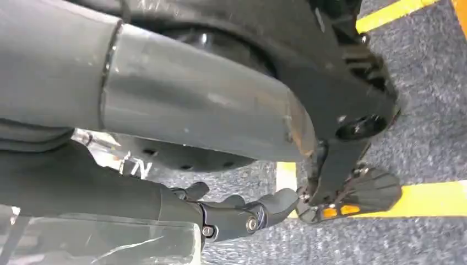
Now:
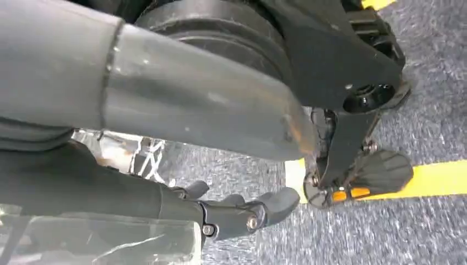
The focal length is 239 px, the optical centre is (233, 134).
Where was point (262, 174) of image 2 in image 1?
[253, 186]
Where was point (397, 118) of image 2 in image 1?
[387, 137]
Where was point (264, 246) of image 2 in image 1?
[253, 260]
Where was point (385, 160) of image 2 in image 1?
[375, 178]
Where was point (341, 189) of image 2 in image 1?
[332, 206]
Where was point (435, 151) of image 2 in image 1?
[424, 172]
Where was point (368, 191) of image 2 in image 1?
[358, 209]
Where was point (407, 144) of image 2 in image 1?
[397, 163]
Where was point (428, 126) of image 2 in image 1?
[417, 146]
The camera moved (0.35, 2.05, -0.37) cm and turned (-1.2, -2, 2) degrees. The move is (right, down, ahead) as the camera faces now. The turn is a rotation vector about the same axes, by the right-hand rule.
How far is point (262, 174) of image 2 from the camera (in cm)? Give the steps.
Match in image 1: (253, 186)
Lens distortion: small
Corrected for the turn = (253, 186) rotated by (1.2, 2, -2) degrees = (263, 180)
Shift in y = 180 − 174 = 6 px, too small to triangulate
Depth ≈ 82.6 cm
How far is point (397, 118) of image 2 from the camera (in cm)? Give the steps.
Match in image 1: (387, 137)
Lens distortion: small
Corrected for the turn = (387, 137) rotated by (1.2, 2, -2) degrees = (399, 126)
Shift in y = 126 − 118 = 8 px, too small to triangulate
Depth ≈ 58.0 cm
